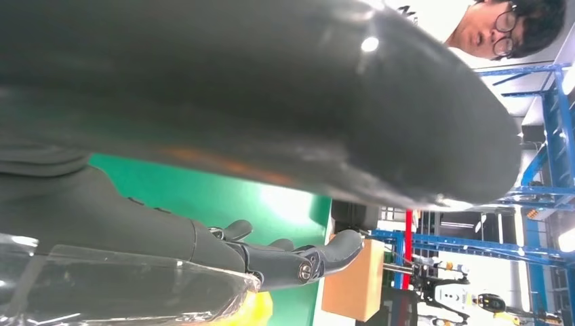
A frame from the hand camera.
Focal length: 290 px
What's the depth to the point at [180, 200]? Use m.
0.335 meters
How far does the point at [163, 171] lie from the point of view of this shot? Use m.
0.313 meters
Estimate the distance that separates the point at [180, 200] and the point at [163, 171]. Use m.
0.041 meters
